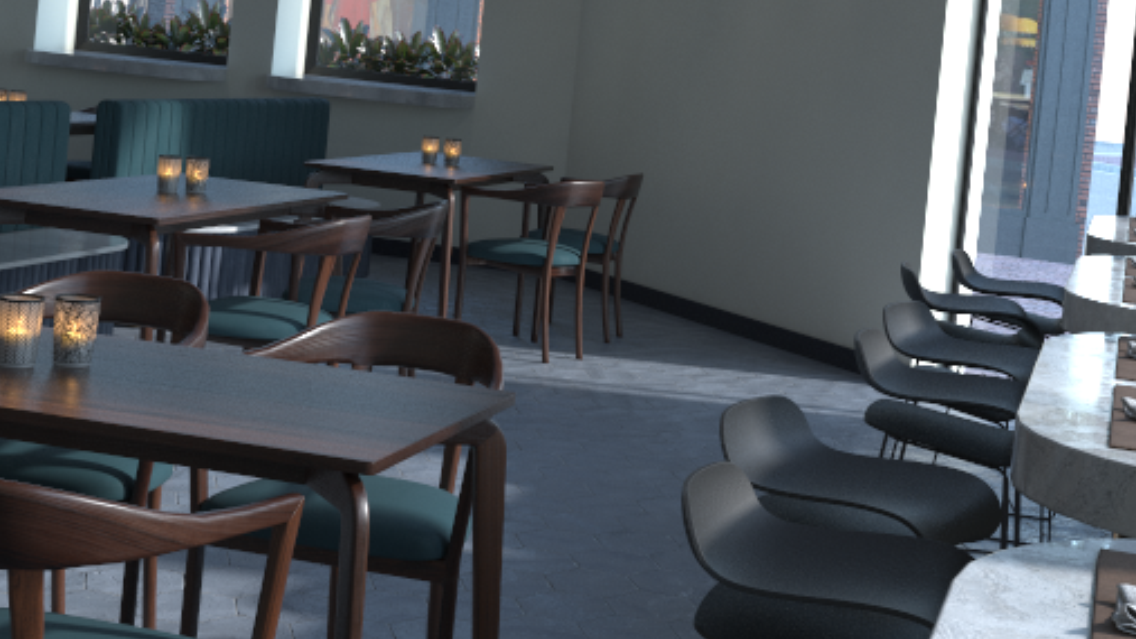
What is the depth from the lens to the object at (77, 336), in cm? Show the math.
Edges: (78, 294), (72, 369)
Physical span across the view ≈ 13.3 cm
Span in the image = √((78 - 72)² + (369 - 294)²) = 75 px
Focal length ≈ 1990 px
Distance = focal length × physical span / span in the image = 1990 × 13.3 / 75 = 352.9 cm
